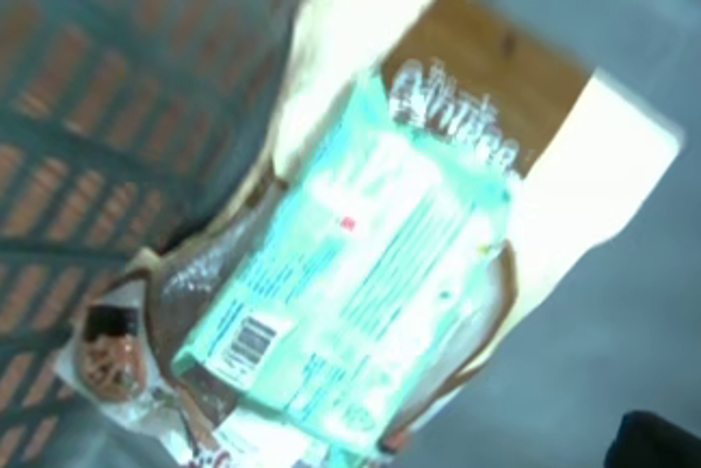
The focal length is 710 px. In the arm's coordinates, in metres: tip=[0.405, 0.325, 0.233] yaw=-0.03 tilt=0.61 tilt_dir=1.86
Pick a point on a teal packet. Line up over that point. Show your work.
Teal packet: at (319, 334)
Spot straight below the gripper: (357, 341)
Error right in the picture ≈ -0.013 m
Error up in the picture ≈ 0.002 m
Picture right, in the arm's axes = (cos(yaw), sin(yaw)) = (cos(-0.03), sin(-0.03)) = (1.000, -0.030)
Picture up, in the arm's axes = (-sin(yaw), cos(yaw)) = (0.030, 1.000)
Move = error right × picture right + error up × picture up = -0.013 × (1.000, -0.030) + 0.002 × (0.030, 1.000) = (-0.013, 0.002) m
Goal = tip + move = (0.405, 0.325) + (-0.013, 0.002) = (0.392, 0.327) m
Length of the move = √((-0.013)² + 0.002²) = 0.013 m
Lined up before moving (within 0.02 m)? 0.013 < 0.02, so yes
